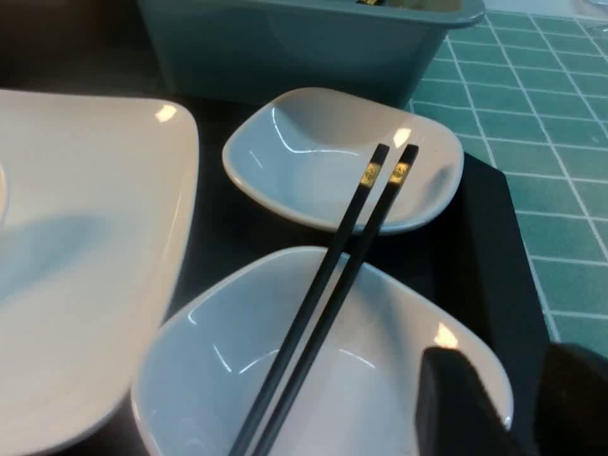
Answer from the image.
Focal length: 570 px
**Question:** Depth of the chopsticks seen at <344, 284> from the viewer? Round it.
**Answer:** ~24 centimetres

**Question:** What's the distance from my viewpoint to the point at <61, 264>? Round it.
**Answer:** ~26 centimetres

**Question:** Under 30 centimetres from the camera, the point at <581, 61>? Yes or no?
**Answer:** no

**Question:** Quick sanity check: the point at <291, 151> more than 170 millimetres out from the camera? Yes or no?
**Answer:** yes

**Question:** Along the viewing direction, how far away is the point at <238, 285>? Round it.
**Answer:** ~24 centimetres

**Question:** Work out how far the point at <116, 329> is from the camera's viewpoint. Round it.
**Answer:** ~24 centimetres

